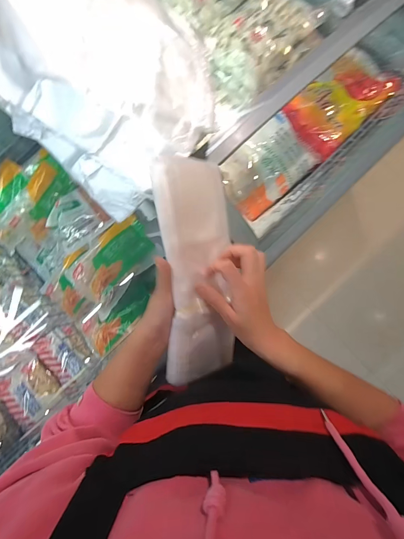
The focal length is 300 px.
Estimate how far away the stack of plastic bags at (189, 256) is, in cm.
39.9
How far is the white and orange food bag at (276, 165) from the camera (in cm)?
88.4
